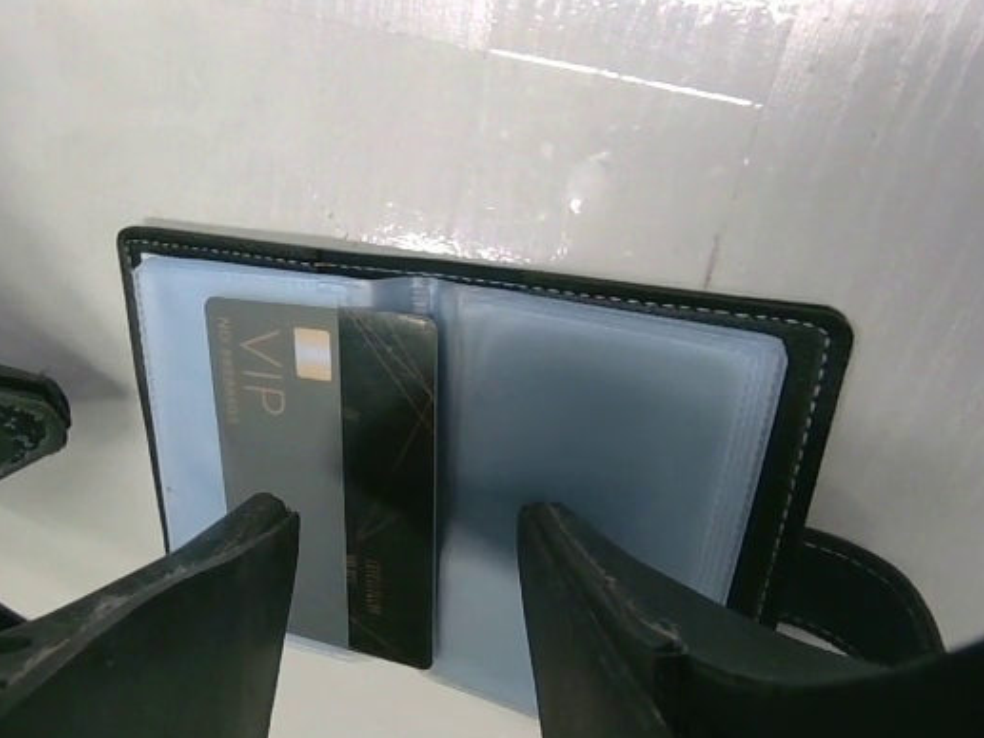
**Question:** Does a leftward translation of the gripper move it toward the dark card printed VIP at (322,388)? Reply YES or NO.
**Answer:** YES

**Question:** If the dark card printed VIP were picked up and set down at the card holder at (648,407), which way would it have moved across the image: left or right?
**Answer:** right

